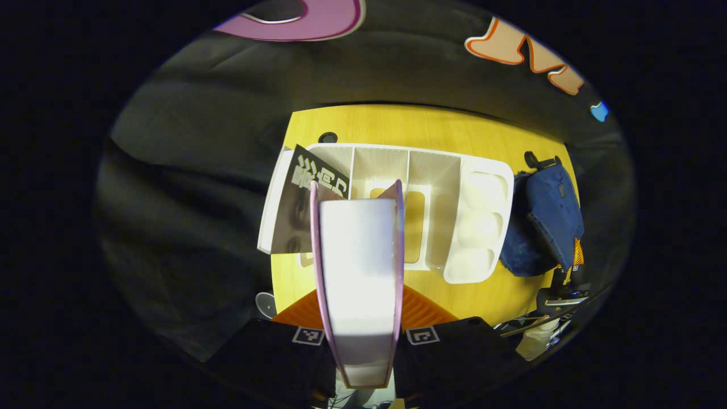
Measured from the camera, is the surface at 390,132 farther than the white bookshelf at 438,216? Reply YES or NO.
YES
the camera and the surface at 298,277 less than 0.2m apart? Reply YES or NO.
NO
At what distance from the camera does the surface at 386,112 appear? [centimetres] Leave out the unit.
45.5
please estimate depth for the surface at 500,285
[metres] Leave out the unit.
0.388
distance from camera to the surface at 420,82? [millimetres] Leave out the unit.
287
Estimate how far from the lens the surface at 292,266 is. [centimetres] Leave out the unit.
44.3
